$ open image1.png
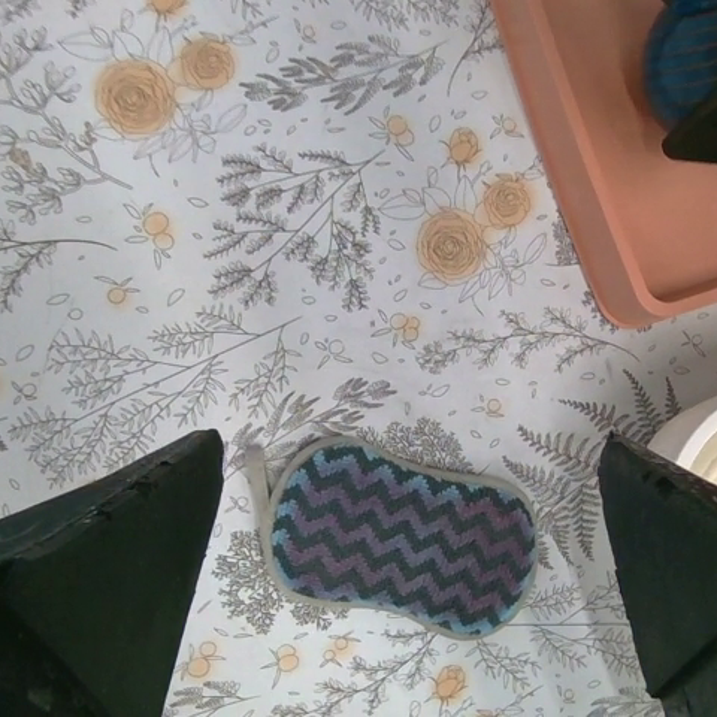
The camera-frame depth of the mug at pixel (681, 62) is 30 centimeters.
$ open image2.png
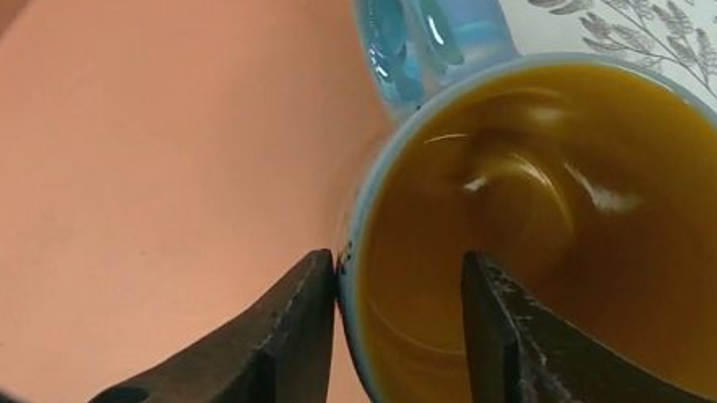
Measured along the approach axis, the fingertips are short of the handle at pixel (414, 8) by 3 centimeters.
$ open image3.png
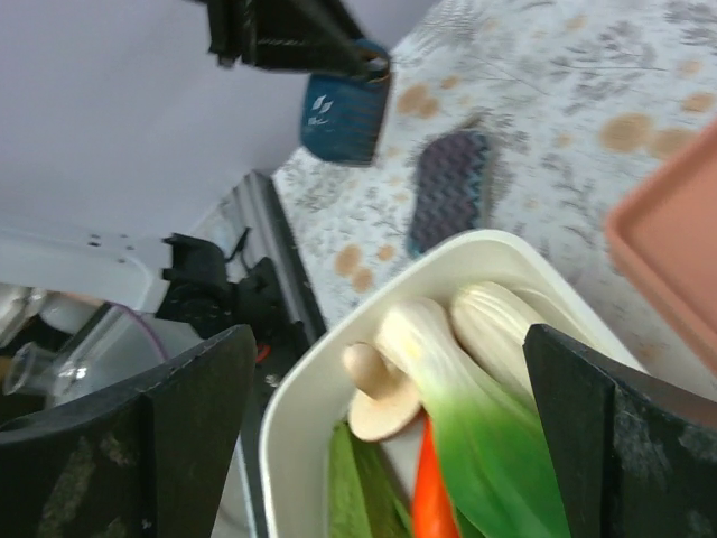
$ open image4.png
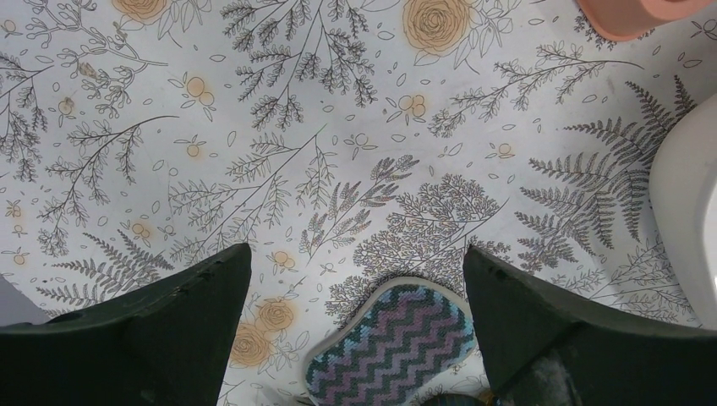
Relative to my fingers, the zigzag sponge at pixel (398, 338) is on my right.
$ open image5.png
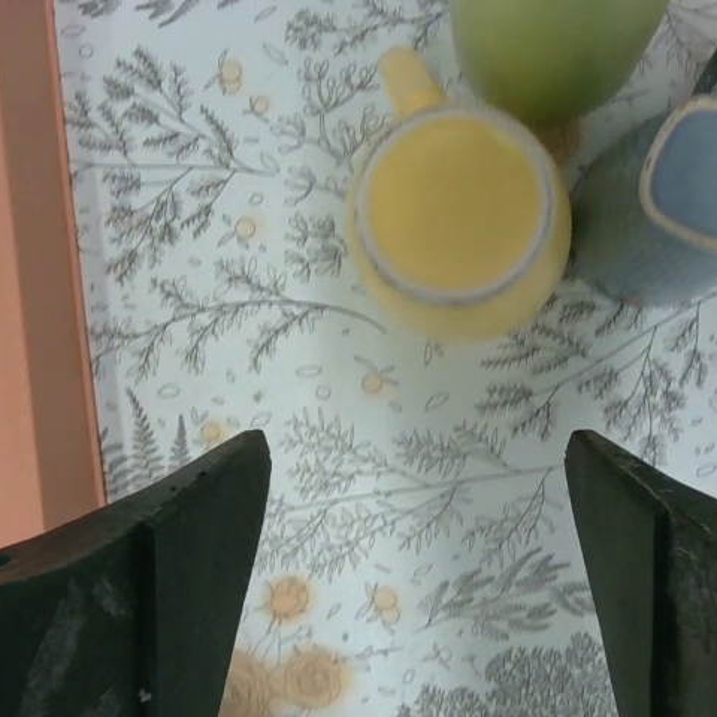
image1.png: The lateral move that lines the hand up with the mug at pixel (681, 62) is 13 centimeters right.
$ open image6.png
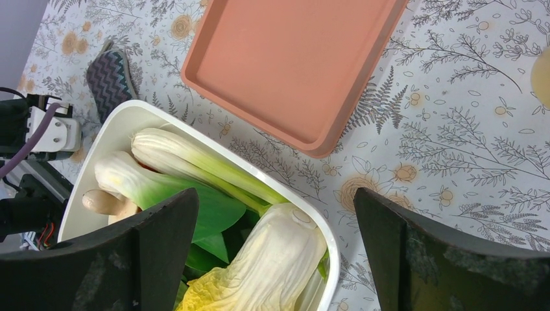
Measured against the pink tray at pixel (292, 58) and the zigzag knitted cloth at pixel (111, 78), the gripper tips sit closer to the pink tray.
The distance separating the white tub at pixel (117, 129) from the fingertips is 33 centimeters.
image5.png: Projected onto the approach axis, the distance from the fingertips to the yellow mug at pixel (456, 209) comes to 6 centimeters.
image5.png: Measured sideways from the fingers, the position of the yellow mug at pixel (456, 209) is 1 centimeter right.
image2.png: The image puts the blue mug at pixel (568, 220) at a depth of 18 centimeters.
